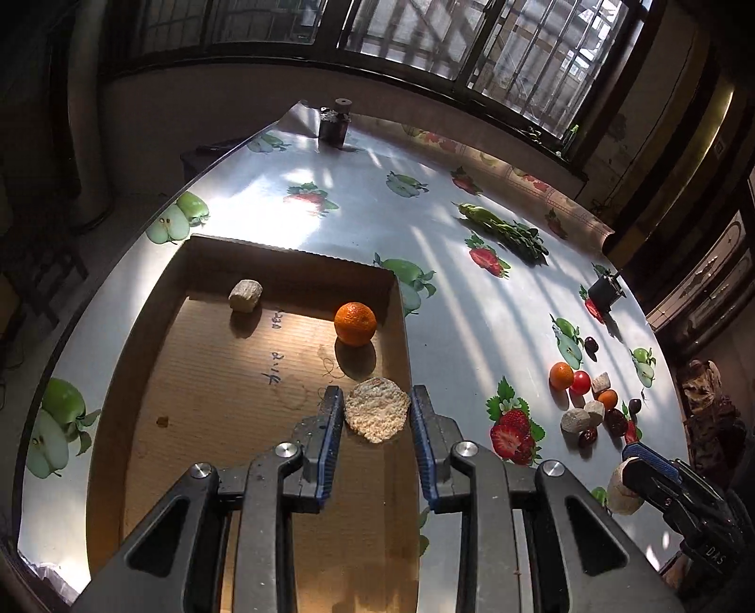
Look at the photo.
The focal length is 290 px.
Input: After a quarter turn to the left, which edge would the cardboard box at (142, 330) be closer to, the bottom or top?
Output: bottom
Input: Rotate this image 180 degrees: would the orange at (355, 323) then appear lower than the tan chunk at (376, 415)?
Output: yes
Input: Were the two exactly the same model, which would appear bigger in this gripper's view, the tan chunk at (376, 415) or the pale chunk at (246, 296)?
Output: the tan chunk
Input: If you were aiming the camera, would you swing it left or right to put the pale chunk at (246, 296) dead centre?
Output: left
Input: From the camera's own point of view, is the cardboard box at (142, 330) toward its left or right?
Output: left
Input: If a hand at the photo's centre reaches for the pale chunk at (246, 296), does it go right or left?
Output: left
